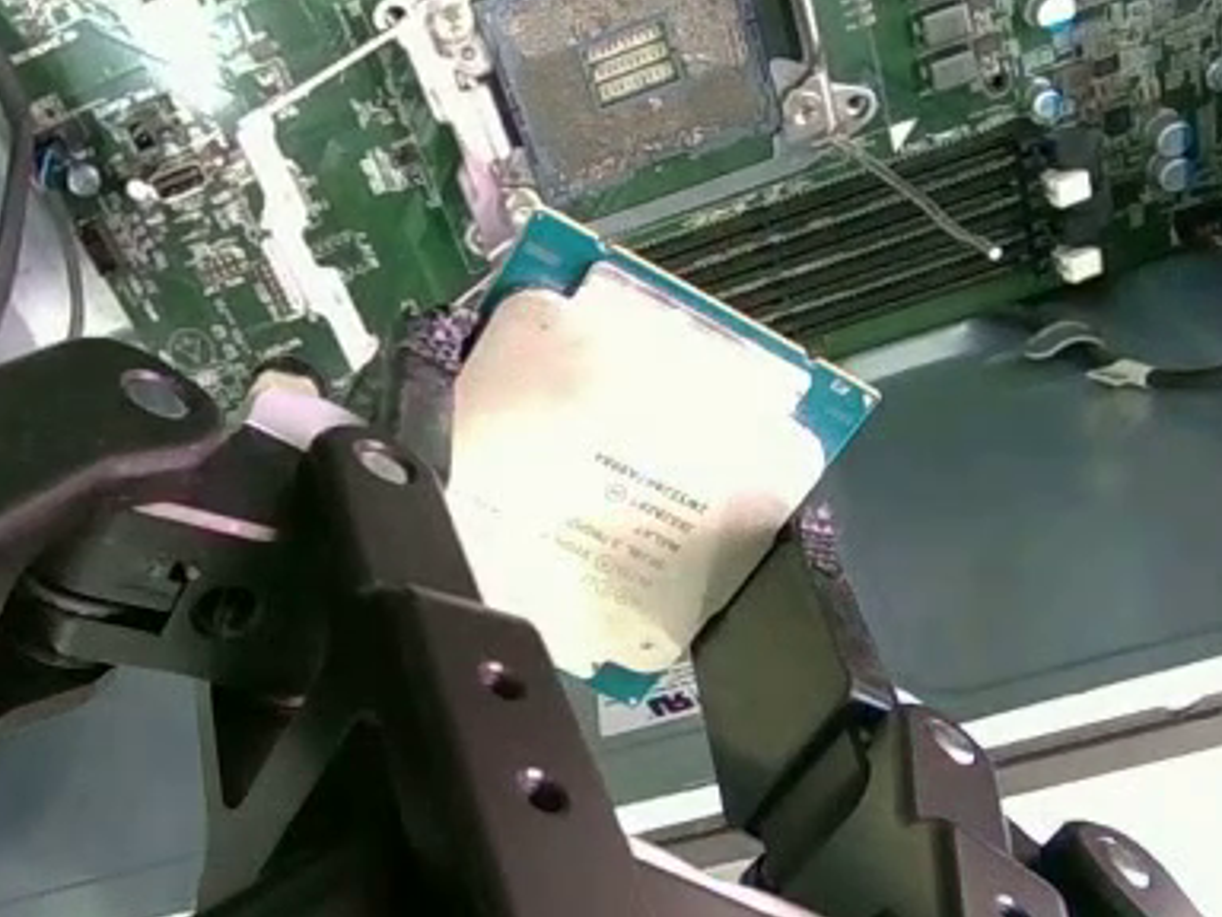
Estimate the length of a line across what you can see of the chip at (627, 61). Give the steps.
True size ≈ 5.9 cm
Edge pixels: (508, 103), (754, 18)
Size in pixels = sqrt((754 - 508)^2 + (103 - 18)^2) = 260 px
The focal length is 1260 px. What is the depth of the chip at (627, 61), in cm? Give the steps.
Depth = focal length * true size / size in pixels = 1260 * 5.9 / 260 = 28.6 cm
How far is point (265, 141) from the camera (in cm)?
25.2
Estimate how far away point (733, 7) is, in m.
0.282
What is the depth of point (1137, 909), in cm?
10.7
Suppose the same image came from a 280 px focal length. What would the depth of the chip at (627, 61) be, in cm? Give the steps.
Depth = focal length * true size / size in pixels = 280 * 5.9 / 260 = 6.4 cm
